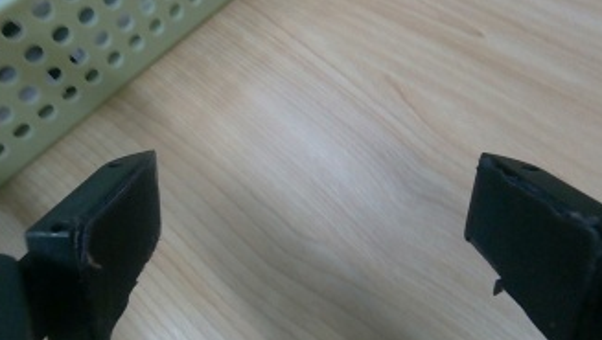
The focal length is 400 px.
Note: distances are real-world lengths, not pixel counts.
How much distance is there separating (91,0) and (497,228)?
0.620 feet

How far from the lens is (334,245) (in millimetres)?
183

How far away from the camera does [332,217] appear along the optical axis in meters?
0.189

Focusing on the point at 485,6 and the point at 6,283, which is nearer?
the point at 6,283

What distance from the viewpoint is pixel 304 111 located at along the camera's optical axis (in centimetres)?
21.6

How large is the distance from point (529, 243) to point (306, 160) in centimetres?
13.1

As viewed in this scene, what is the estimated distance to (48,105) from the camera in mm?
202

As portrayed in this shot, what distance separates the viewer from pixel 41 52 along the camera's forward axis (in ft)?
0.579

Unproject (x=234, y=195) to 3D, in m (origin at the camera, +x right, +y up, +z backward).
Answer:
(-0.033, -0.013, -0.196)

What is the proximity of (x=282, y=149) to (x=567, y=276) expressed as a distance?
0.149 m

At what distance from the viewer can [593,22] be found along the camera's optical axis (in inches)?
9.13

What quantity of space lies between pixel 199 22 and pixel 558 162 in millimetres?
211

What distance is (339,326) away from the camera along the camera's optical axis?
16.9 cm

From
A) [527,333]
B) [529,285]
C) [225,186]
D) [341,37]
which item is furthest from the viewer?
[341,37]

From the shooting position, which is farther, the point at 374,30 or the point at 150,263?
the point at 374,30

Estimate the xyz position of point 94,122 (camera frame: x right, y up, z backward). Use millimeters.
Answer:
(-118, 27, -219)

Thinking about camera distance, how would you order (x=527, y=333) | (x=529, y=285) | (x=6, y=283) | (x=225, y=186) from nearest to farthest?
(x=6, y=283) → (x=529, y=285) → (x=527, y=333) → (x=225, y=186)

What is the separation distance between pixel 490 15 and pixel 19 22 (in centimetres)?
24.5

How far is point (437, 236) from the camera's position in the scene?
0.183 meters

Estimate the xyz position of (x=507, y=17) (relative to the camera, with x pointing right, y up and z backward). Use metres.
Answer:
(0.119, 0.089, -0.238)

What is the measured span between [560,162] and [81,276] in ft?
0.679

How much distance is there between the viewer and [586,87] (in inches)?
8.39
